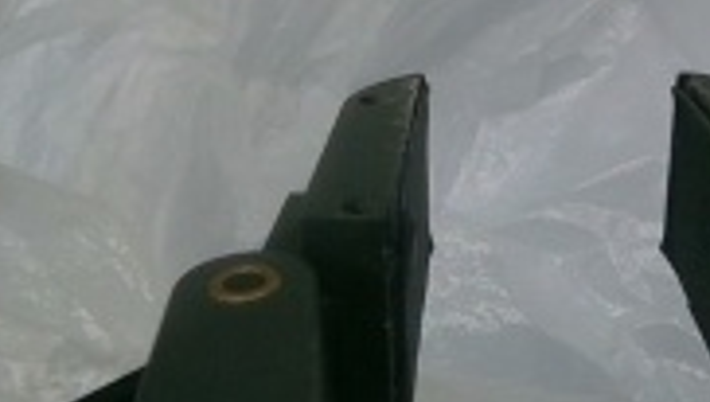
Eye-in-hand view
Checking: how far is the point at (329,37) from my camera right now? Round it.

roughly 19 cm

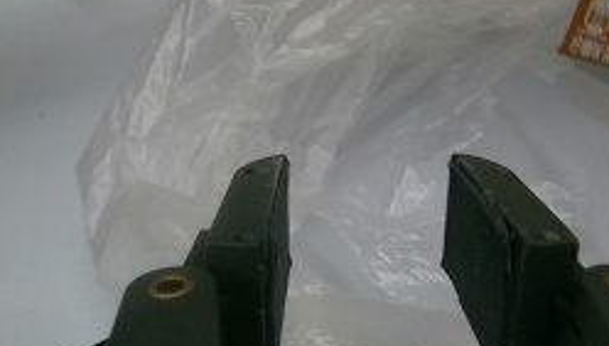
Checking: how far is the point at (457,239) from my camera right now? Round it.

roughly 10 cm

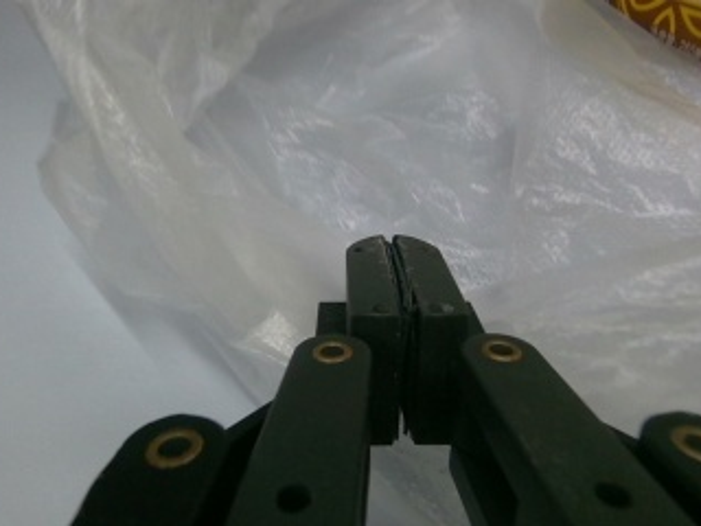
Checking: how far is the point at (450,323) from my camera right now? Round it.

roughly 8 cm

